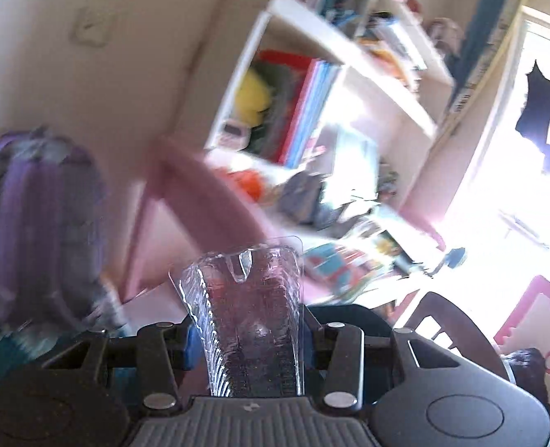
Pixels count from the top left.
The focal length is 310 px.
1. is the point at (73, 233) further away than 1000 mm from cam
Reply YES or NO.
NO
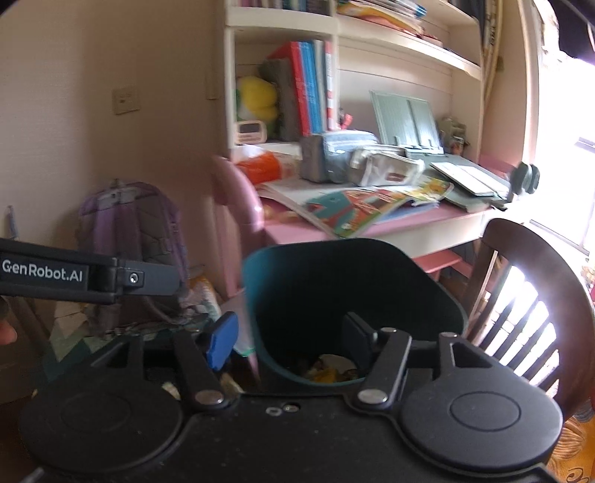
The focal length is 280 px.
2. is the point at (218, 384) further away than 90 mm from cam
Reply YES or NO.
NO
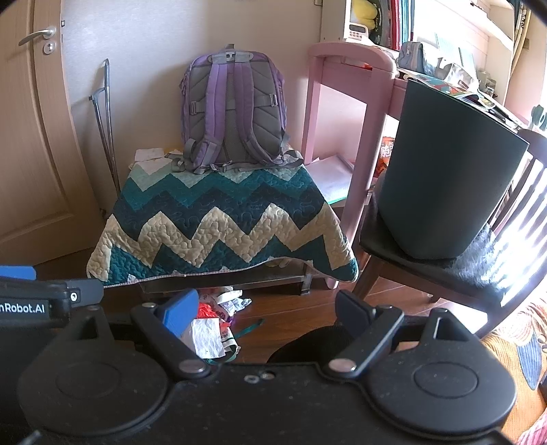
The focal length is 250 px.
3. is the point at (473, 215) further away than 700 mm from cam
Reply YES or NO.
NO
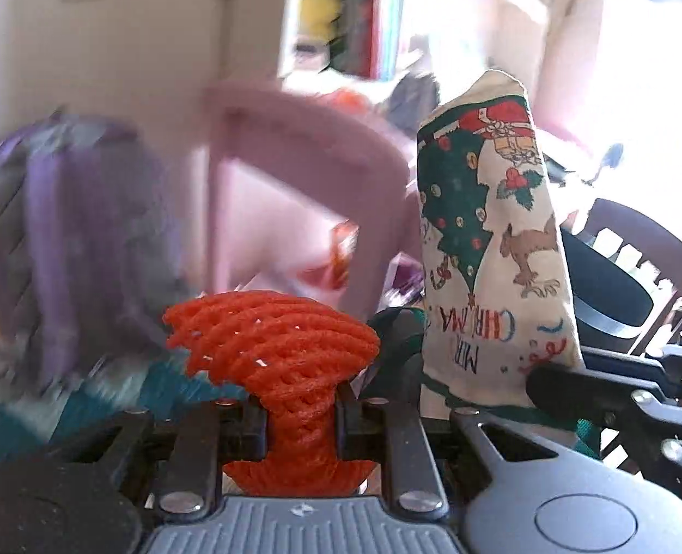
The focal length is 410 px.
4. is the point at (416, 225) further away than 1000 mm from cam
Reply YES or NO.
NO
